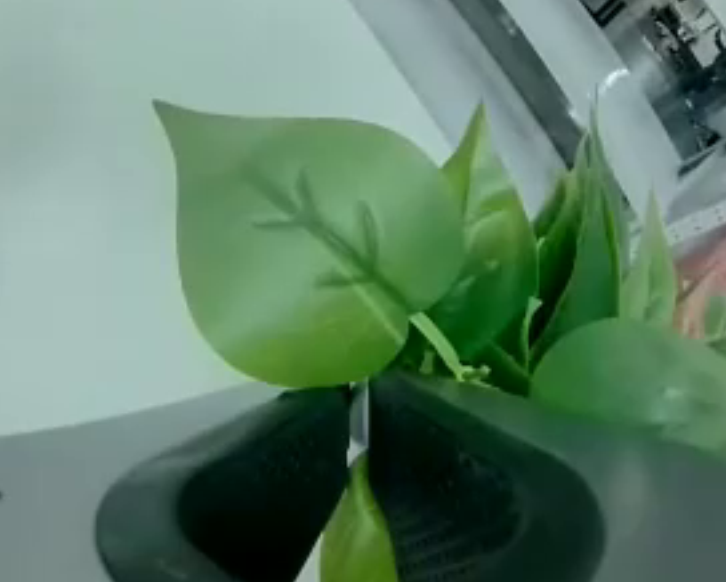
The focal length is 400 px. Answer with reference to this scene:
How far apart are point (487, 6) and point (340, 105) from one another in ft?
5.702

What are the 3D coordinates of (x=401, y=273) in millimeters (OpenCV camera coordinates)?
(10, -4, 107)

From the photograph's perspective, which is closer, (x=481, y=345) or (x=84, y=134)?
(x=481, y=345)

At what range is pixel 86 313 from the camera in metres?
0.163

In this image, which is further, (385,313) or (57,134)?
(57,134)

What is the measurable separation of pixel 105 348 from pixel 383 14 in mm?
1574

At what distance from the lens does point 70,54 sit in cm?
17.0

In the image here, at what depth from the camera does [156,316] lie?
0.178 m

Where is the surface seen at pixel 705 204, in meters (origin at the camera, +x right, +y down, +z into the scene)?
(0.931, -0.174, 0.889)

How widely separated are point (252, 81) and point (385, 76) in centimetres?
12.1

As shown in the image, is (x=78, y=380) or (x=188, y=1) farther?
(x=188, y=1)

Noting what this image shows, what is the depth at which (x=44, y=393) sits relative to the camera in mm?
148

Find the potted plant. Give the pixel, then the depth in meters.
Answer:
[313, 246], 0.102 meters

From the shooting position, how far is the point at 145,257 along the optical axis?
181 mm

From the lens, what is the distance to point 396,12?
1.339 metres

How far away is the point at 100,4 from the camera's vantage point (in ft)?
0.592

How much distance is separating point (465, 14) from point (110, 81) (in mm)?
1889

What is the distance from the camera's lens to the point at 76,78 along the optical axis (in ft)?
0.560
